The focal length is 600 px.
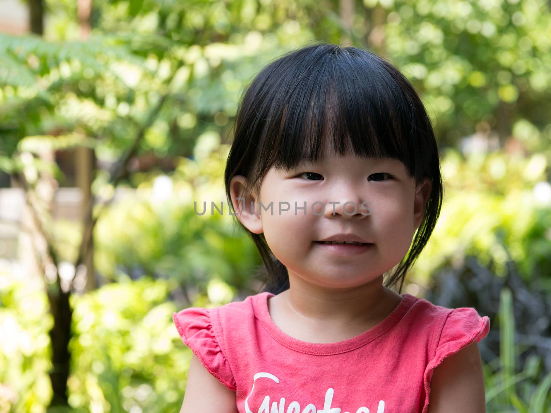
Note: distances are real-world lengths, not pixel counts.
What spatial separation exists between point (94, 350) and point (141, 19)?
1.88 meters

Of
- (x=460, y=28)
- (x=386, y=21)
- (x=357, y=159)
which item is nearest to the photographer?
(x=357, y=159)

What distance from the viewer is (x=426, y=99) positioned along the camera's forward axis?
4.73ft

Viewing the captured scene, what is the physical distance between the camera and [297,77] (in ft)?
3.44

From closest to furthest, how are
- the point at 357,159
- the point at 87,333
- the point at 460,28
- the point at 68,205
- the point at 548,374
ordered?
the point at 357,159 → the point at 548,374 → the point at 87,333 → the point at 460,28 → the point at 68,205

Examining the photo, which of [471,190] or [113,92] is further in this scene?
[471,190]

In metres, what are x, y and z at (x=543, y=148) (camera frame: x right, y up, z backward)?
(7.35, 1.59, -16.31)

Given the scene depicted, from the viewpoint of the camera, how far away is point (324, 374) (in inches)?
41.6

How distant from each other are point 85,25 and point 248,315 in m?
3.86

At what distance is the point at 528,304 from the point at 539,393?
54.7 inches

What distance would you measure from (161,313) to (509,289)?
2.30 metres

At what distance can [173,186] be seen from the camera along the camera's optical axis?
343 inches

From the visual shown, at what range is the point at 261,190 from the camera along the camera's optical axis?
1.09m

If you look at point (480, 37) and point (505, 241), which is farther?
point (480, 37)

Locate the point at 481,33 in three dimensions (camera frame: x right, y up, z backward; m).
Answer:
(2.44, 2.04, -7.03)

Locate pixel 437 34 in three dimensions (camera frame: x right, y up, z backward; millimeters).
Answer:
(1978, 2101, -7288)

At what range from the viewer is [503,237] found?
5.17 meters

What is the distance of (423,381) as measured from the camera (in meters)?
1.02

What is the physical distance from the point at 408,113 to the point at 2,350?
296cm

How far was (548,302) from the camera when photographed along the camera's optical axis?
354 cm

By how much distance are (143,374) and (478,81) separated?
21.0ft

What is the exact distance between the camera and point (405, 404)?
39.8 inches

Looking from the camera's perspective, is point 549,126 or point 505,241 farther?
point 549,126
